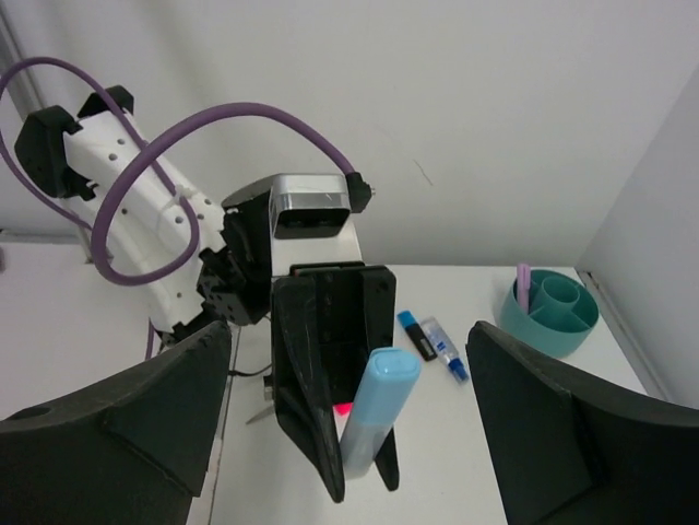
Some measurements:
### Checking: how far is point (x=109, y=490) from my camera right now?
Looks like 7.3 cm.

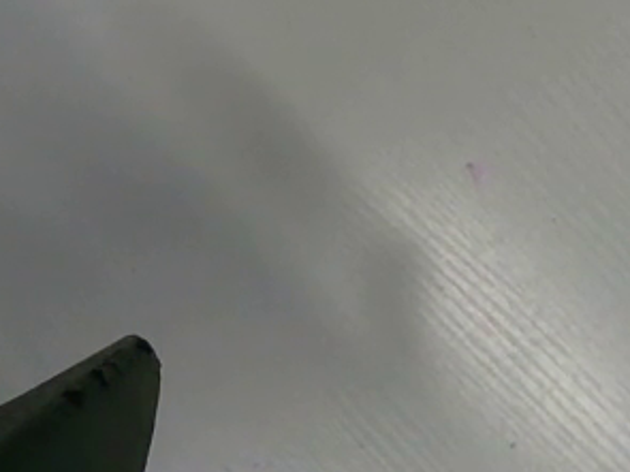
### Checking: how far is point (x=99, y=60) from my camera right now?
Looks like 31.6 cm.

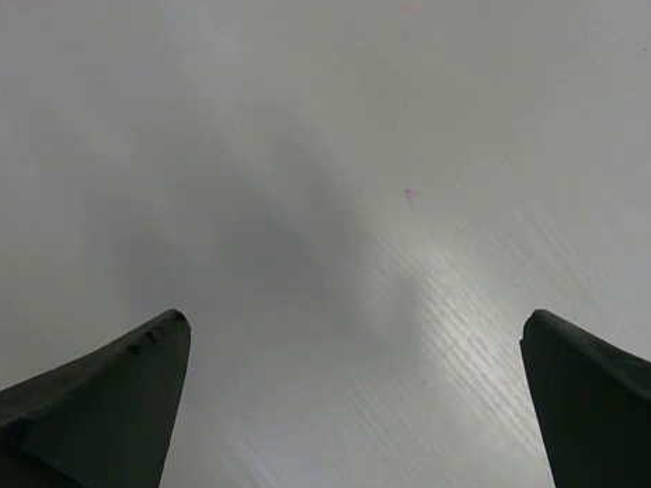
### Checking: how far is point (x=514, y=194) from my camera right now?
Looks like 31.0 cm.

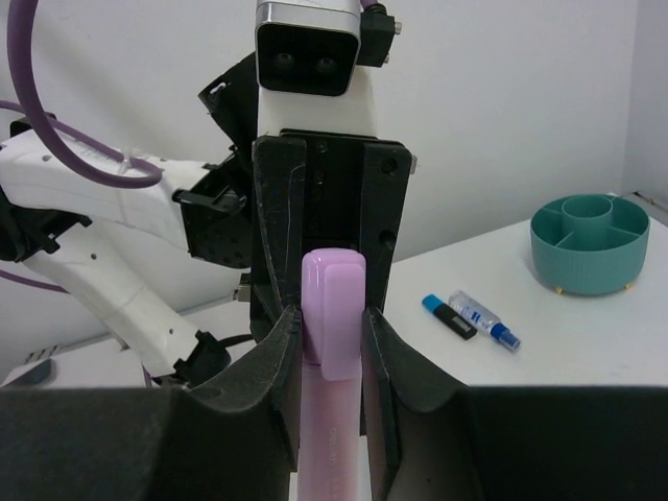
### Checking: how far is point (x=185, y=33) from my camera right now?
Looks like 64.0 cm.

